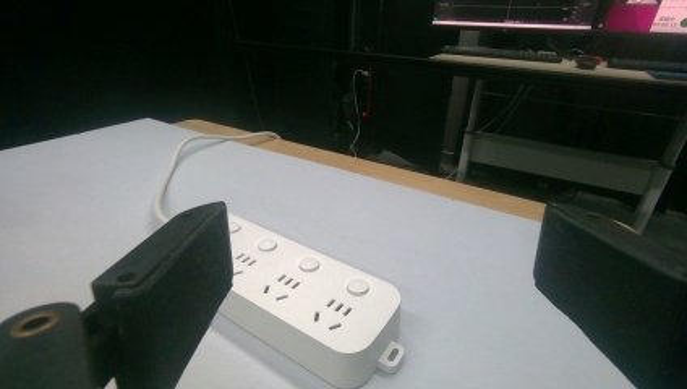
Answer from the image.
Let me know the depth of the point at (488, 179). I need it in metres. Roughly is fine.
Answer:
1.94 metres
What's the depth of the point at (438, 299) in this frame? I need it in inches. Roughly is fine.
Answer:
11 inches
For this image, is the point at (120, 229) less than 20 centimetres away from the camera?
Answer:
no
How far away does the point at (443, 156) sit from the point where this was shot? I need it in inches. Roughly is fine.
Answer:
82 inches
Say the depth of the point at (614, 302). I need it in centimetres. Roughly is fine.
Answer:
7 centimetres
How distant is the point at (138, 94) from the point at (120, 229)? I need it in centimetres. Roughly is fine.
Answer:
87 centimetres
